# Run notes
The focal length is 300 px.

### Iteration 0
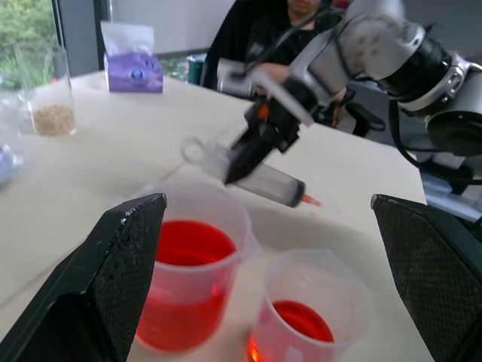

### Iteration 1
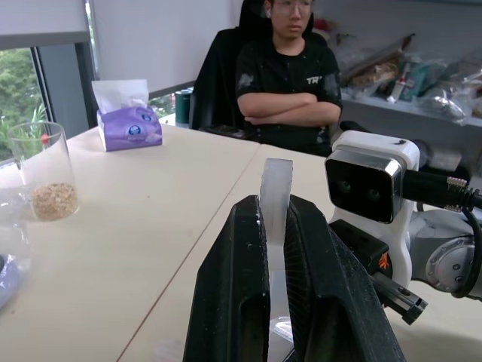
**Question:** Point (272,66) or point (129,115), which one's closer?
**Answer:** point (129,115)

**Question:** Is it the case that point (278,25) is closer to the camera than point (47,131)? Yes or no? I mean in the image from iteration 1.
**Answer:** no

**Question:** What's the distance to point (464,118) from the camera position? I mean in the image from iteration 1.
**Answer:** approximately 127.1 centimetres

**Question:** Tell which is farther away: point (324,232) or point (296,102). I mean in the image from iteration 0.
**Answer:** point (324,232)

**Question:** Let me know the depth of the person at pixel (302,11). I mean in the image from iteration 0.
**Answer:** approximately 99.2 centimetres

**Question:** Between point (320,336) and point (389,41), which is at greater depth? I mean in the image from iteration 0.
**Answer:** point (389,41)

